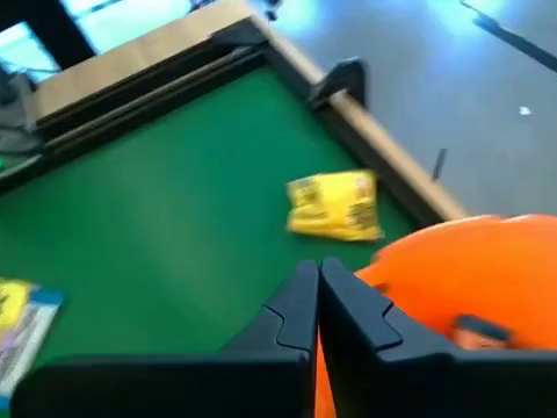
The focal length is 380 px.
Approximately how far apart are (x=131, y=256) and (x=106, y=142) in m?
0.162

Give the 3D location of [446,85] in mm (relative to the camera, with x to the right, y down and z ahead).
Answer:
(720, -531, 1594)

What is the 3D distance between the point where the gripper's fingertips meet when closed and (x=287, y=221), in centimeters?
23.1

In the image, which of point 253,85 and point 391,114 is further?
point 391,114

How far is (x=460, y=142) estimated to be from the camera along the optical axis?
1417 mm

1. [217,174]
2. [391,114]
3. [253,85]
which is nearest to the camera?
[217,174]

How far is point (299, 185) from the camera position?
0.338 m

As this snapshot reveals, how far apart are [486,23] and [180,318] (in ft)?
6.796

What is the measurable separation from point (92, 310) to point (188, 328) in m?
0.092

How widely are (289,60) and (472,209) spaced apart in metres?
1.055

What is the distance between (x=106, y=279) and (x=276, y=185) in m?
0.178

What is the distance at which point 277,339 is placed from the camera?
60mm

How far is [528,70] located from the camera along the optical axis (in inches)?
61.47

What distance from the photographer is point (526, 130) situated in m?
1.395

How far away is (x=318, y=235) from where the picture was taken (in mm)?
326

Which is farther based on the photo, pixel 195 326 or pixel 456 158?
pixel 456 158

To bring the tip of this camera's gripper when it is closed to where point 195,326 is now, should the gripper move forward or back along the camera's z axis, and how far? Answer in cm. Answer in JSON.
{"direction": "forward", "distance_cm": 19.4}

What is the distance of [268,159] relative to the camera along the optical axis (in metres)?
0.382

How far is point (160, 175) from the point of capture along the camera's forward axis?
396mm

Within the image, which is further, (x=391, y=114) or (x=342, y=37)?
(x=342, y=37)

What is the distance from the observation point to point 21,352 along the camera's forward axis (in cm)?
30.7

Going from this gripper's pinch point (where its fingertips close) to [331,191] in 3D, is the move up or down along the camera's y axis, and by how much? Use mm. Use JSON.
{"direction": "up", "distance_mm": 34}

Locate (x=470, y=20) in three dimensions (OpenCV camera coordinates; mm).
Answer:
(940, -923, 1808)

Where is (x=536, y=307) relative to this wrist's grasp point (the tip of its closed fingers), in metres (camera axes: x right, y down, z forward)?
(0.135, 0.037, 0.101)

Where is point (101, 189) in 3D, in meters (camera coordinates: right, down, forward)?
(-0.188, -0.020, 0.400)

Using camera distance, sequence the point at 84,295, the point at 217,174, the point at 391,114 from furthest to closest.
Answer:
the point at 391,114, the point at 217,174, the point at 84,295

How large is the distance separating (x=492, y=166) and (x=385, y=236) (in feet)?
4.045
